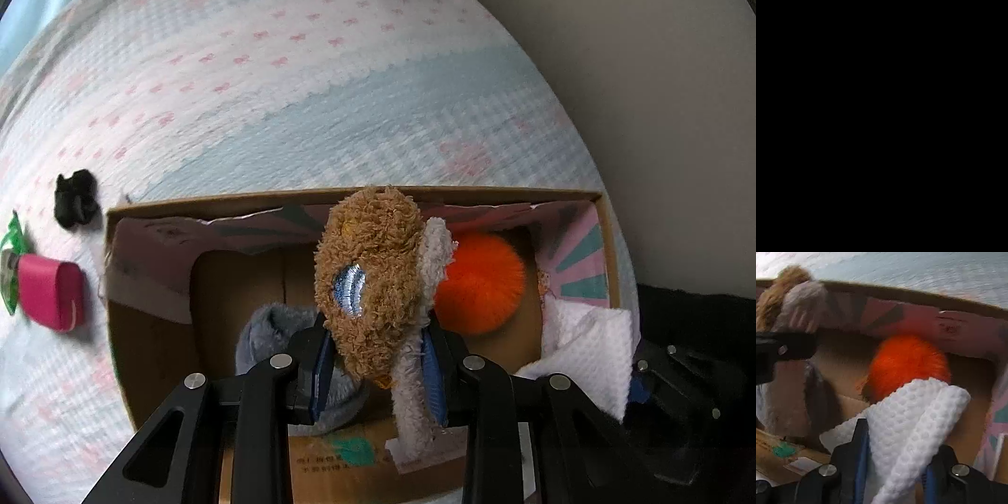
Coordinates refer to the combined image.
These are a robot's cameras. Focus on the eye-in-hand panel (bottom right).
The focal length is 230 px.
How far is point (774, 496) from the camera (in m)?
0.065
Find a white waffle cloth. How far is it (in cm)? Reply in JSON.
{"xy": [917, 416], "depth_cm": 11.2}
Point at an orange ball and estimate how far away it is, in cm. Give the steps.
Position in the image: (909, 364)
Opposite edges: (868, 373), (943, 353)
Span in the image = sqrt((943 - 868)^2 + (373 - 353)^2) = 78 px
Real span: about 7.0 cm
Distance from the camera = focal length * real span / span in the image = 230 * 7.0 / 78 = 20.6 cm
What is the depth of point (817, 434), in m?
0.230
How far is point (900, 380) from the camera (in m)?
0.190
